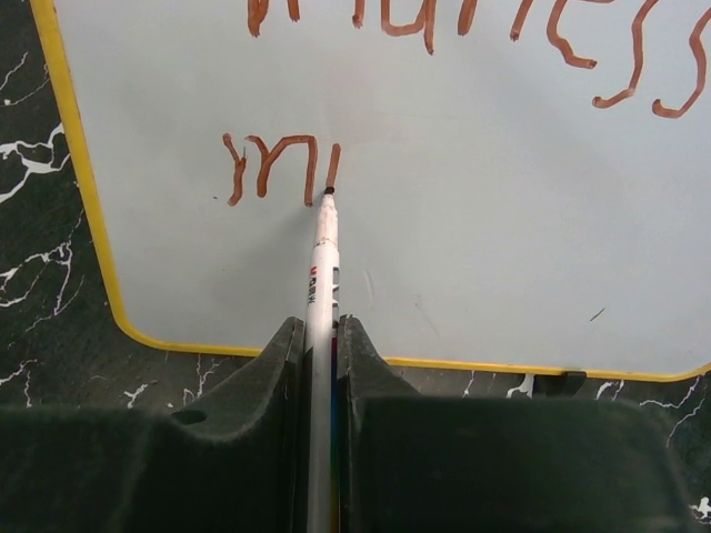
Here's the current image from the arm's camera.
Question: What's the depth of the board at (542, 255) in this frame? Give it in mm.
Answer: around 222 mm

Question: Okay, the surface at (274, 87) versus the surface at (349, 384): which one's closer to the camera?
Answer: the surface at (349, 384)

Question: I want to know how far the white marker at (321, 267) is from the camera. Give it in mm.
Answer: around 158 mm

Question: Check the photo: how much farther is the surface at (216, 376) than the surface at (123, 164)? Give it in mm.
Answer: around 102 mm

